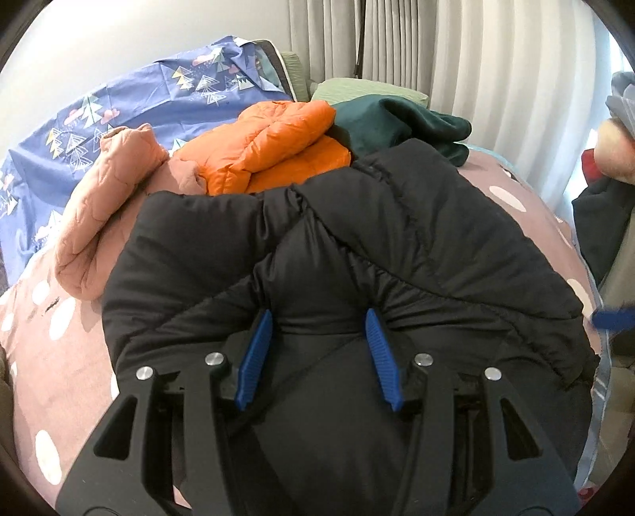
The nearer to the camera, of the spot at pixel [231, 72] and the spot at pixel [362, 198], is the spot at pixel [362, 198].
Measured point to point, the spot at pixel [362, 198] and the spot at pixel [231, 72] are 1.06m apart.
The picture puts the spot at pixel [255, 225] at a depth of 0.14m.
